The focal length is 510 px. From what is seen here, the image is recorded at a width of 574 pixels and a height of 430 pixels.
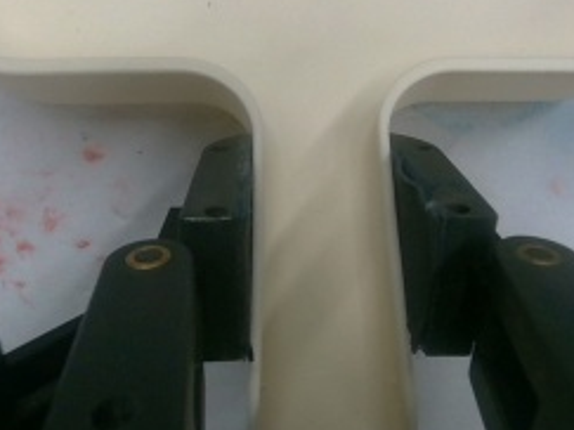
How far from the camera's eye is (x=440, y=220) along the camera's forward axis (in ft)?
0.24

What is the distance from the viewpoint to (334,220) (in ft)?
0.35

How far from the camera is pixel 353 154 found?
0.350 feet

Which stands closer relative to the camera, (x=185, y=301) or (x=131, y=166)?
(x=185, y=301)

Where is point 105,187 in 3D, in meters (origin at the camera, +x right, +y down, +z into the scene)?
(-0.042, -0.006, 0.120)

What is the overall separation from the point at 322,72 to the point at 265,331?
0.178 ft

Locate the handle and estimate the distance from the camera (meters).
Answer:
(324, 320), 0.103 meters

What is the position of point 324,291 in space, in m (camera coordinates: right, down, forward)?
(0.008, 0.016, 0.104)

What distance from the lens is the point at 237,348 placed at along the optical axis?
0.256ft

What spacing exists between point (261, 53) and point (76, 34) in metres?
0.04

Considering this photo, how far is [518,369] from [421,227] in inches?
0.97

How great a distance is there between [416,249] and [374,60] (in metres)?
0.05

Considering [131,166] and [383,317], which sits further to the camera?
[131,166]

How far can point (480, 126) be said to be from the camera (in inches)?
4.98

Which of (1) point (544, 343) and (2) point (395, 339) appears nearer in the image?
(1) point (544, 343)

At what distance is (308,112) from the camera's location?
10.6 centimetres

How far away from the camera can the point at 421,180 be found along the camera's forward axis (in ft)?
0.27

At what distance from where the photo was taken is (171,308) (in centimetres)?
6.2
